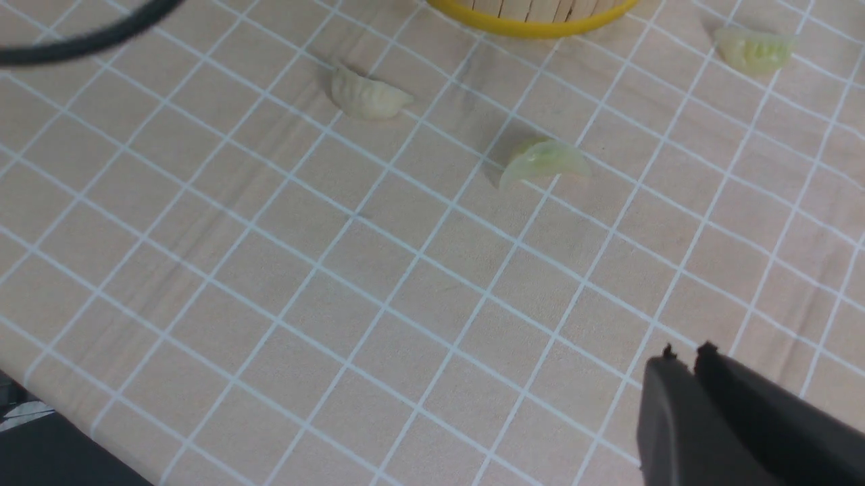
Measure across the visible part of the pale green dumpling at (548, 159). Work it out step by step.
True span ≈ 4.8 cm
Edges: (508, 165), (582, 154)
Span in the image = √((582 − 508)² + (165 − 154)²) = 75 px
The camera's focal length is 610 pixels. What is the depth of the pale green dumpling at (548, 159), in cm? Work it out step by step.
Depth = focal length × true span ÷ span in the image = 610 × 4.8 ÷ 75 = 39.0 cm
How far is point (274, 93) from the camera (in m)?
0.41
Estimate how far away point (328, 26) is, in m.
0.43
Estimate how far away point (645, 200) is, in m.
0.41
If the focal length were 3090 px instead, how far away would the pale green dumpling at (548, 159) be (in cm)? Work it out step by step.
Depth = focal length × true span ÷ span in the image = 3090 × 4.8 ÷ 75 = 197.8 cm
